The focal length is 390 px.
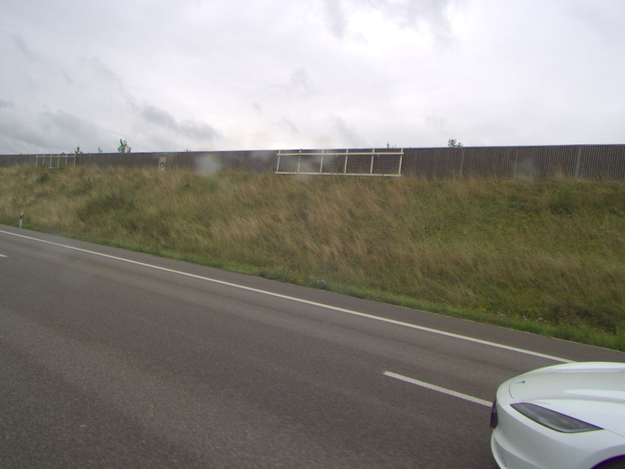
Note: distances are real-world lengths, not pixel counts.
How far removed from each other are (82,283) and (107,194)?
26.0 m

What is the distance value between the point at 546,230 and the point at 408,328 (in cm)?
1223

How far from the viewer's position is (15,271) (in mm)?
8981

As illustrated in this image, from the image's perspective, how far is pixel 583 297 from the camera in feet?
43.5

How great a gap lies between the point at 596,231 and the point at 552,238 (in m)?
1.64

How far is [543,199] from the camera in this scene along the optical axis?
726 inches

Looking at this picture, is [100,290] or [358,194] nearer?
[100,290]

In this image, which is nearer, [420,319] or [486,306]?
[420,319]

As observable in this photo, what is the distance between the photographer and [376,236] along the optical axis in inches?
758

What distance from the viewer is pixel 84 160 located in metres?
47.8

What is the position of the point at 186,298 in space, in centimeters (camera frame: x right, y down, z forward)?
(-272, 134, 839)

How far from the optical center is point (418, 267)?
16.7m

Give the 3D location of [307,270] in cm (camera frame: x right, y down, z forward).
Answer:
(-23, 163, 1829)

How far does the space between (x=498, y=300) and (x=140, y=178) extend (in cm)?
3388

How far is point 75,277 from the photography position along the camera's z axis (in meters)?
9.29

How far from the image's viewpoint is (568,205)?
1808 centimetres

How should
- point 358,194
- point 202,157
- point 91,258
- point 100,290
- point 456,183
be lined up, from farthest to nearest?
1. point 202,157
2. point 358,194
3. point 456,183
4. point 91,258
5. point 100,290

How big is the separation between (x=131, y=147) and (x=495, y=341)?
45.5 meters

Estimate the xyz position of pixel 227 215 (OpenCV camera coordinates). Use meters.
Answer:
(-5.52, -1.22, 25.36)

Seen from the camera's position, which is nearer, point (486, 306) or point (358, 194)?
point (486, 306)

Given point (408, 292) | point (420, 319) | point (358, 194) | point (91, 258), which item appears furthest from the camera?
point (358, 194)

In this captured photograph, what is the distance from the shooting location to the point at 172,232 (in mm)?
24134

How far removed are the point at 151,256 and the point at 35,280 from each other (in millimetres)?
9634
